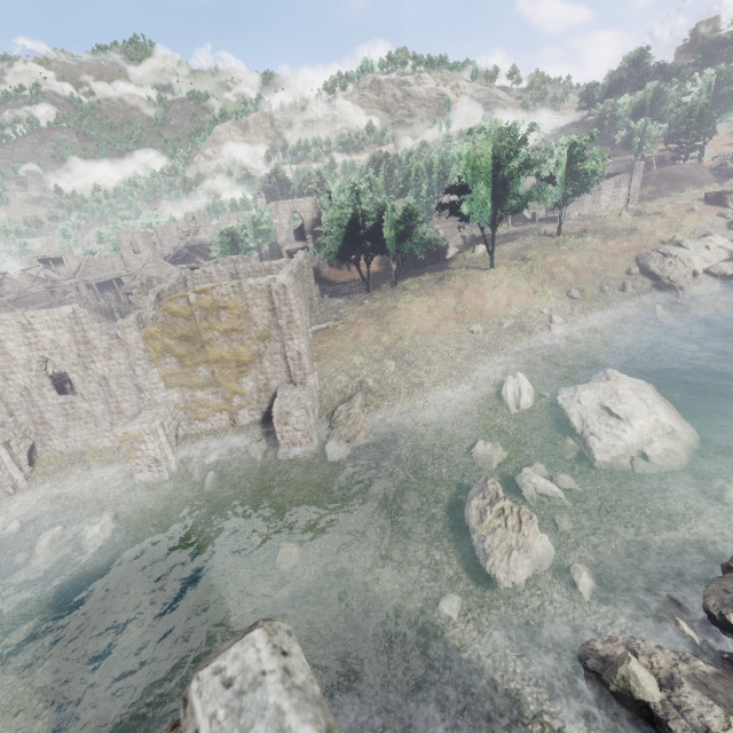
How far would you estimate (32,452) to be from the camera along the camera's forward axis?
25.0 meters

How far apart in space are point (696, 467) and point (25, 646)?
101 ft

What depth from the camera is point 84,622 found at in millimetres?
15984

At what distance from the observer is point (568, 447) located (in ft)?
63.4

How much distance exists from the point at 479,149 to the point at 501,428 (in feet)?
77.0

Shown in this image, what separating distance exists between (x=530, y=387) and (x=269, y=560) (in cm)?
1860

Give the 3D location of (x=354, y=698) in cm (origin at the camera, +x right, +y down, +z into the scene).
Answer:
(-37, 1033, 1141)

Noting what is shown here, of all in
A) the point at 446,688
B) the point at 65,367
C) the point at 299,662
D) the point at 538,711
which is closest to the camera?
the point at 299,662

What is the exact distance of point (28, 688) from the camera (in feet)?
45.9

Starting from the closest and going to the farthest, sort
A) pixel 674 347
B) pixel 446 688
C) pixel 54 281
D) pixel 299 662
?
pixel 299 662
pixel 446 688
pixel 674 347
pixel 54 281

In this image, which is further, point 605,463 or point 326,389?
point 326,389

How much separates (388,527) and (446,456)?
17.6 ft

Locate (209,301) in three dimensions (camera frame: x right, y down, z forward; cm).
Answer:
(-945, -388, 2200)

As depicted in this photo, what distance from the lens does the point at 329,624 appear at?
1377 centimetres

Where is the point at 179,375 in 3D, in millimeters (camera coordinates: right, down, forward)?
(-12223, 561, 23922)

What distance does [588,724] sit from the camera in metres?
9.49

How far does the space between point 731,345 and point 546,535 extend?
80.0ft

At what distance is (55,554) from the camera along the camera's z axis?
19.2 m

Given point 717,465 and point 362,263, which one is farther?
point 362,263

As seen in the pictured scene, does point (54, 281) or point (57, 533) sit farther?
point (54, 281)

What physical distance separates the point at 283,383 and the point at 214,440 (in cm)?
609

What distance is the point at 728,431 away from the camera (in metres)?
19.1

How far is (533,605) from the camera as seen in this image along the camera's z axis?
12.8 m
